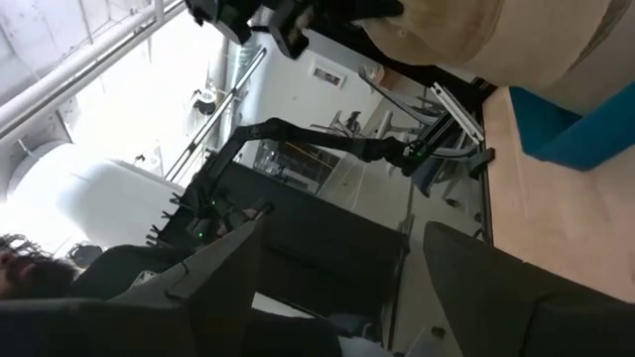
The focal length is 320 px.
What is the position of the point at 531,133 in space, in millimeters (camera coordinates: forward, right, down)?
(386, 263, -57)

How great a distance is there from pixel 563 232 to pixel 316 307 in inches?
82.91

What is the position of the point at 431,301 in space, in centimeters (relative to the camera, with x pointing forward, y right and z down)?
(198.5, 72.4, 75.4)

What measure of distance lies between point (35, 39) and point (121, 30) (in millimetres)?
609

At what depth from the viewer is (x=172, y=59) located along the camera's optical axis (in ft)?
11.97

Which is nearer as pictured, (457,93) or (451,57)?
(451,57)

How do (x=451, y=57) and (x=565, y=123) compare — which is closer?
(x=451, y=57)

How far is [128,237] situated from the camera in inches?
85.34

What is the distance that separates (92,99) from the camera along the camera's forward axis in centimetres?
284.6

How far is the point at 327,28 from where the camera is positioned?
0.63 metres

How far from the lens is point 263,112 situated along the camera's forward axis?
17.038 ft

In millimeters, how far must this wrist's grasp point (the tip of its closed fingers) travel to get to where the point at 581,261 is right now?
344

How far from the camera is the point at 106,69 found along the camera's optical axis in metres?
2.67

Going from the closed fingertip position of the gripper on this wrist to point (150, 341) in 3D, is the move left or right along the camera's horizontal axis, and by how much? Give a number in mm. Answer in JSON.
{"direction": "left", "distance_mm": 34}

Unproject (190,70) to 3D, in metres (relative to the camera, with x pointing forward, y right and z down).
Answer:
(4.071, -1.573, -1.398)

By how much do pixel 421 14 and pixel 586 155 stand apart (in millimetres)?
236

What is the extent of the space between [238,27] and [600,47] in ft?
1.22

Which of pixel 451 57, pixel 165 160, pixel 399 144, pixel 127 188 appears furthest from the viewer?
pixel 165 160

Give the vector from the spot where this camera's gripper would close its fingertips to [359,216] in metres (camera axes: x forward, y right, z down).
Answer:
(2.513, 0.357, 0.276)

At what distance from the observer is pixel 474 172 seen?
22.49 inches

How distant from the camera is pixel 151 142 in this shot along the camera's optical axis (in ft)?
12.58

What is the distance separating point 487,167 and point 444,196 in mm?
1945

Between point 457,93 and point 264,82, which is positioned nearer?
point 457,93

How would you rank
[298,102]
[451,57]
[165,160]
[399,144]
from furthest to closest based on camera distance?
[298,102], [165,160], [399,144], [451,57]

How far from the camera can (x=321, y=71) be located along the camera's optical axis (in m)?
5.26

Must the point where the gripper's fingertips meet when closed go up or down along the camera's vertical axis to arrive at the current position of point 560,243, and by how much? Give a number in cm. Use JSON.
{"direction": "down", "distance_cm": 5.2}

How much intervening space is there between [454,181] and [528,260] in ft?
6.69
